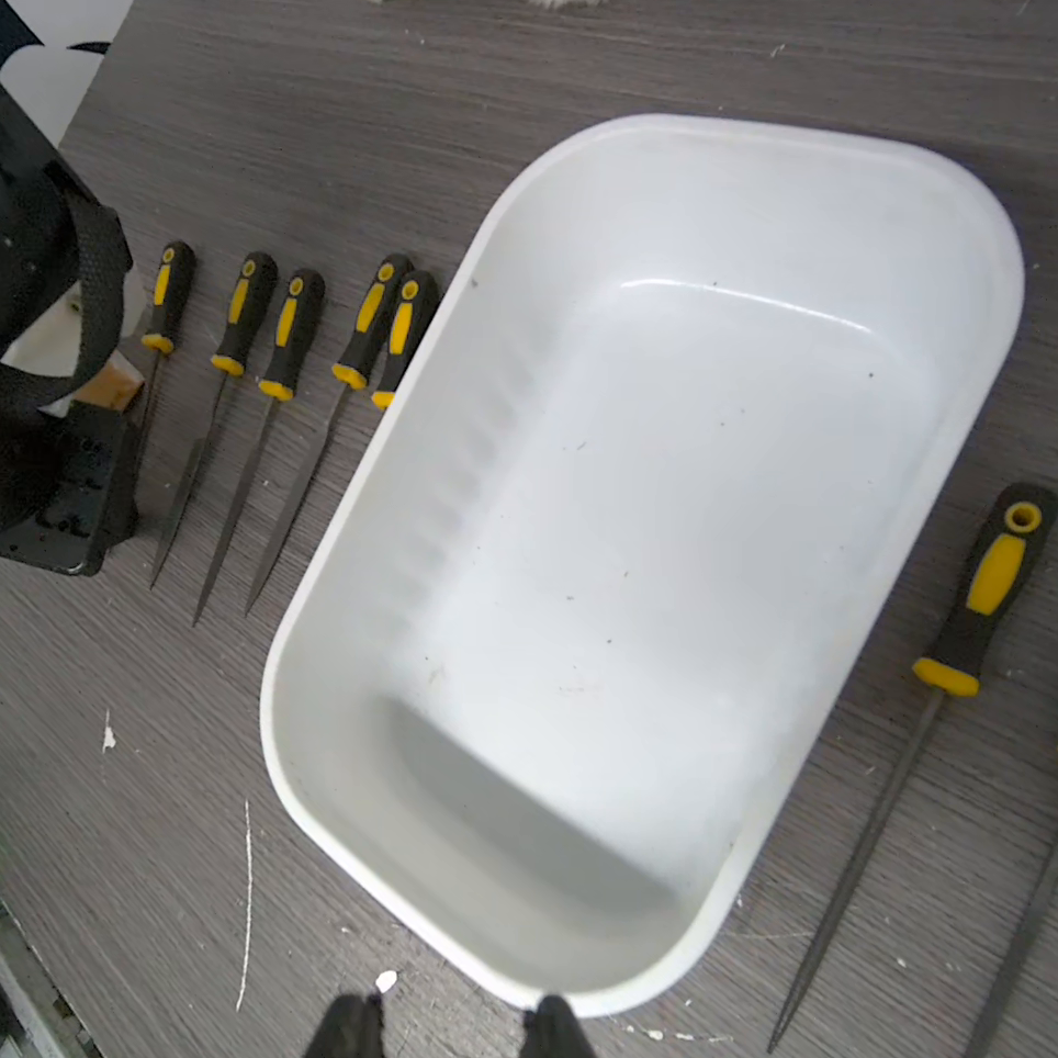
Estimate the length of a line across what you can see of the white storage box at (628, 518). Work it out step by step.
Physical span ≈ 24.4 cm
Opposite edges: (421, 934), (822, 132)
Span in the image = √((822 − 421)² + (934 − 132)²) = 897 px
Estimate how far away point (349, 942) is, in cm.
29.4
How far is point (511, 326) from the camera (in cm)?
27.4
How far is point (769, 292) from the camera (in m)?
0.264
